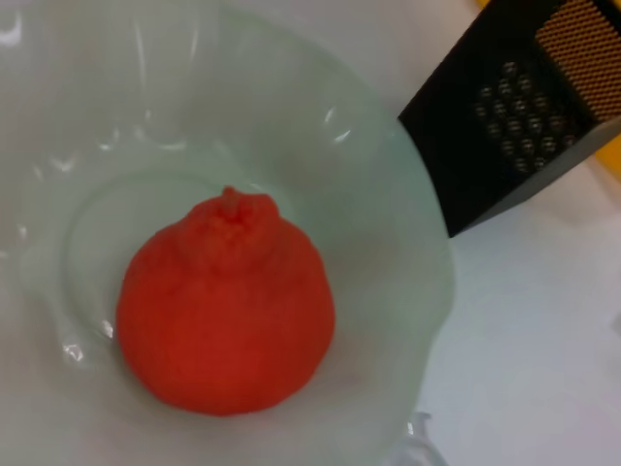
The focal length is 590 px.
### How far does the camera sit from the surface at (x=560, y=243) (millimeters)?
The distance from the camera to the surface at (x=560, y=243) is 359 mm.

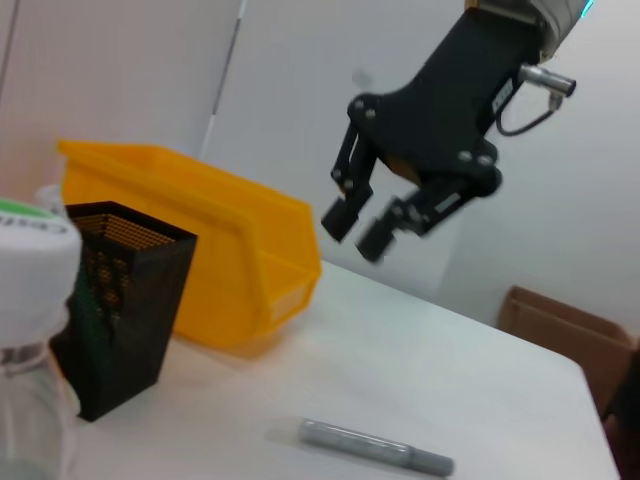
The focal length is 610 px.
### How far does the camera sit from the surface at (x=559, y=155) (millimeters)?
The distance from the camera to the surface at (x=559, y=155) is 2379 mm.

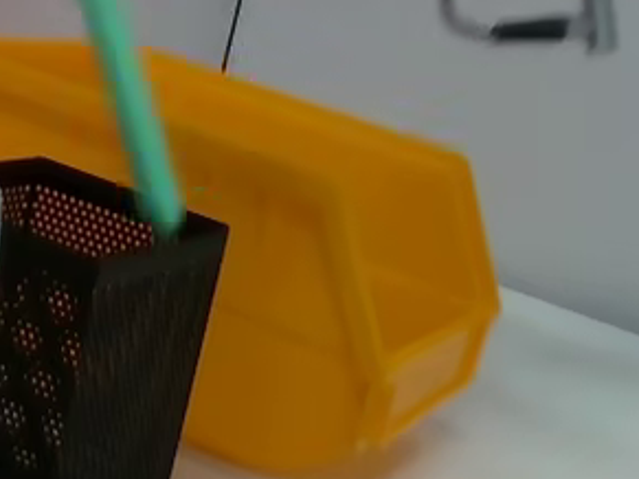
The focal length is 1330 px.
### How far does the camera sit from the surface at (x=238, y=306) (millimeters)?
The distance from the camera to the surface at (x=238, y=306) is 481 mm.

